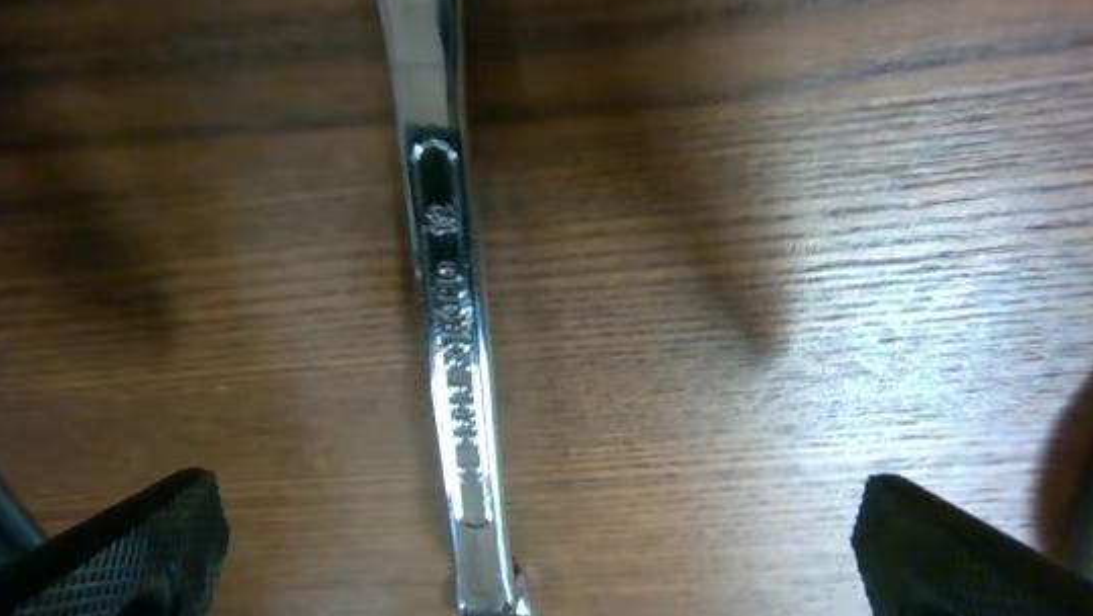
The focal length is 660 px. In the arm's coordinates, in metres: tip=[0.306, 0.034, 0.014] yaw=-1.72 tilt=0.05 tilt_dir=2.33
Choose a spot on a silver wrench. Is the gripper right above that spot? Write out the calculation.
Silver wrench: pixel (448, 309)
Spot straight below the gripper: (542, 395)
Offset right in the image ≈ -0.014 m
Offset up in the image ≈ 0.022 m
Image right, in the arm's axes = (cos(yaw), sin(yaw)) = (cos(-1.72), sin(-1.72)) = (-0.149, -0.989)
Image up, in the arm's axes = (-sin(yaw), cos(yaw)) = (0.989, -0.149)
Move = offset right * image right + offset up * image up = -0.014 * (-0.149, -0.989) + 0.022 * (0.989, -0.149) = (0.024, 0.011) m
Goal = tip + move = (0.306, 0.034) + (0.024, 0.011) = (0.330, 0.045) m
Length of the move = sqrt(0.024^2 + 0.011^2) = 0.026 m
Lined up (within 0.02 m)? 0.026 >= 0.02, so no
